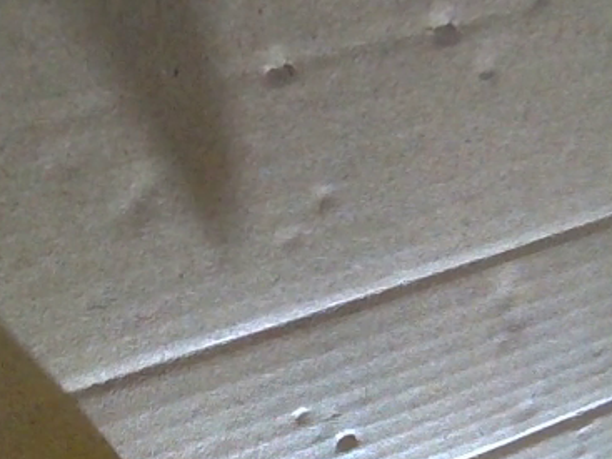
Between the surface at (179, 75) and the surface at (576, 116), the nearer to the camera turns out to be the surface at (179, 75).
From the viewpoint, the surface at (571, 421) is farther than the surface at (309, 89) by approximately 0.048 m.
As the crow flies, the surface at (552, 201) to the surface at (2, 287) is 0.071 m.
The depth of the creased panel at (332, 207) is 0.078 m.
